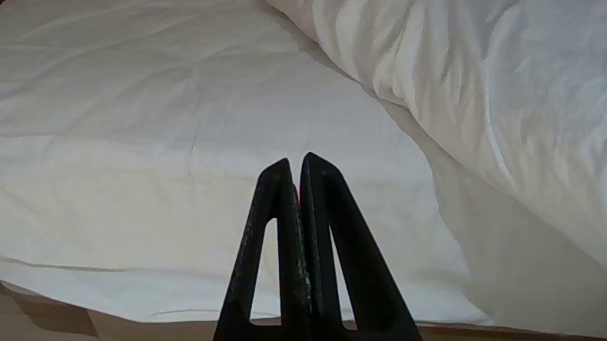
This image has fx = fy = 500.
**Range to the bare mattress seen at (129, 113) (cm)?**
Depth: 55.9 cm.

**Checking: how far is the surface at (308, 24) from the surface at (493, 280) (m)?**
Somewhere around 0.374 m.

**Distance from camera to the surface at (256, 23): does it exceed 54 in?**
nope

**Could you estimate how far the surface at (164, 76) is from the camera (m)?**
Estimated at 0.601 m.

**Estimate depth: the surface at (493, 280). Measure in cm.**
I'd say 59.7 cm.

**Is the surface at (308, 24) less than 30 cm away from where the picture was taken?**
nope

